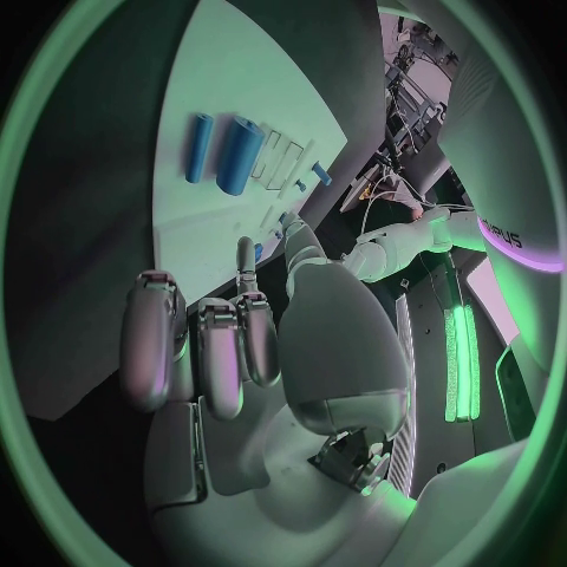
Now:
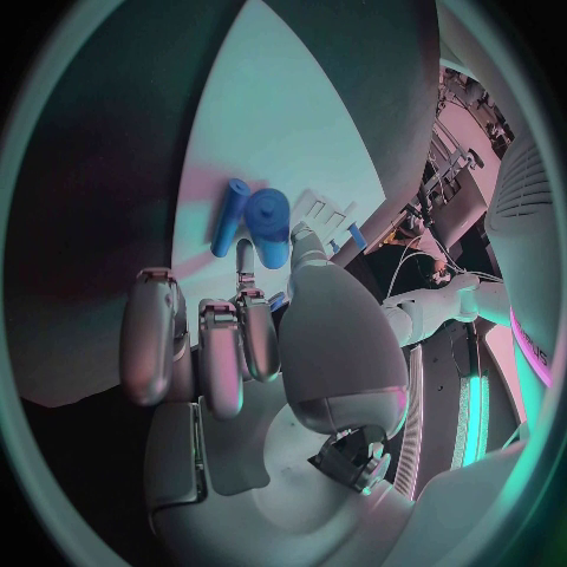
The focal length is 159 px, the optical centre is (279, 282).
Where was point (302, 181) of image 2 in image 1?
[259, 116]
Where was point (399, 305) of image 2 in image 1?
[372, 240]
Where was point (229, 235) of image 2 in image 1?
[202, 160]
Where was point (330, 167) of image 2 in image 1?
[281, 103]
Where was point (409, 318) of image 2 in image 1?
[382, 250]
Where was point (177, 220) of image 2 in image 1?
[160, 152]
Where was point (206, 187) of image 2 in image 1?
[181, 122]
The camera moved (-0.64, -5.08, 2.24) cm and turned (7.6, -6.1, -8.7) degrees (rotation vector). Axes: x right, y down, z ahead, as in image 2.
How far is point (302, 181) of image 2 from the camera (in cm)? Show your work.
In image 1: (259, 116)
Lens distortion: too large to triangulate
Estimated depth: about 12.7 cm
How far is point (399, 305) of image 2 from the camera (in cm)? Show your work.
In image 1: (372, 240)
Lens distortion: too large to triangulate
Estimated depth: about 33.3 cm
